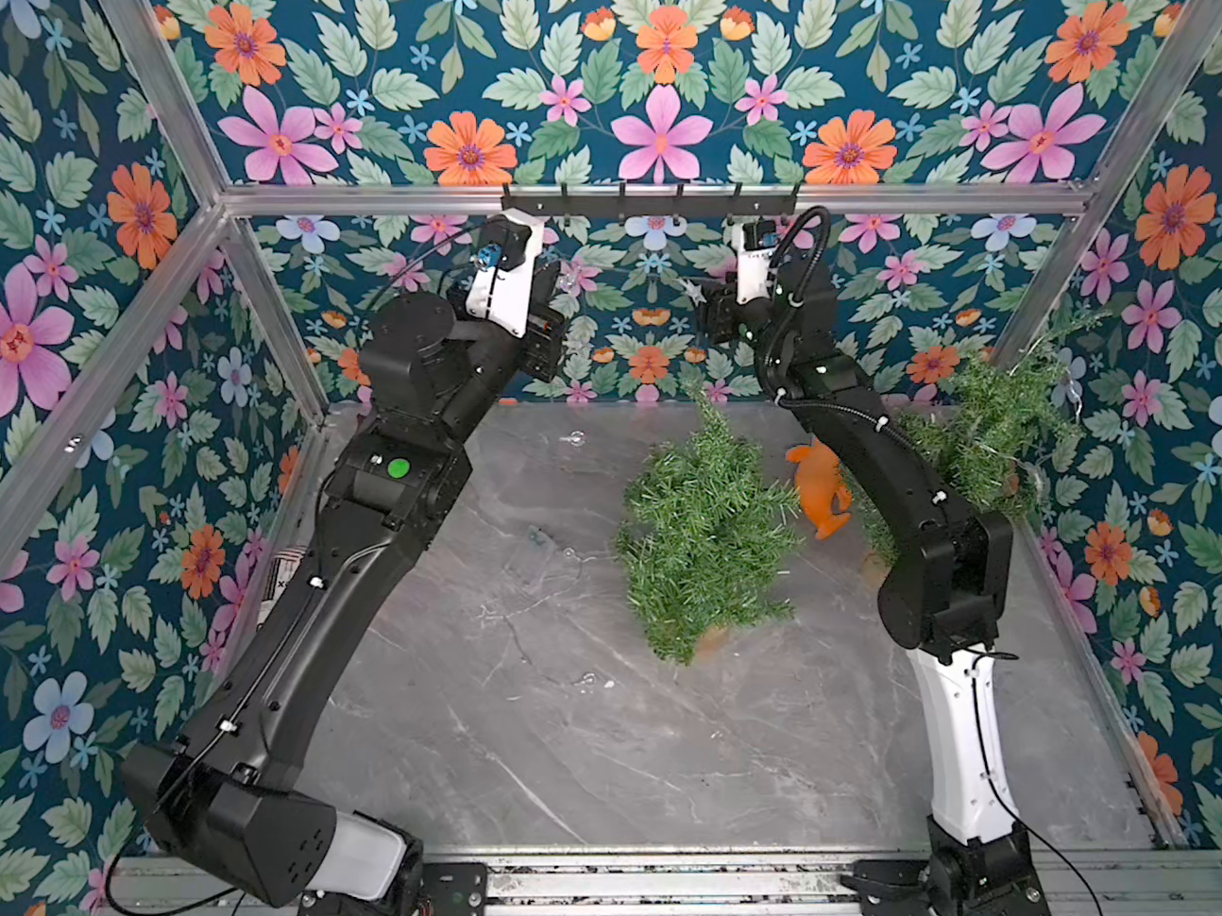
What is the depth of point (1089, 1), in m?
0.779
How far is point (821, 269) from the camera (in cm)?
73.4
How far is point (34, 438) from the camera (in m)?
0.667
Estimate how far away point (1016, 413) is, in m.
0.709
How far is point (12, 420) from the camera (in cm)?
65.5
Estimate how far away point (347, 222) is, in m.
0.990
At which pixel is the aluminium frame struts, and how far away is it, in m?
(236, 207), 0.946 m
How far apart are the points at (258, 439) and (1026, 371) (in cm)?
105.8
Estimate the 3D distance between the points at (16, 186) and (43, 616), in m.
0.419
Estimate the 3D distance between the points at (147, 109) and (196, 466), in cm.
44.3
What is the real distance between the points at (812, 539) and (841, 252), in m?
0.434
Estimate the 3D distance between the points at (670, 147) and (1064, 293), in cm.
63.9
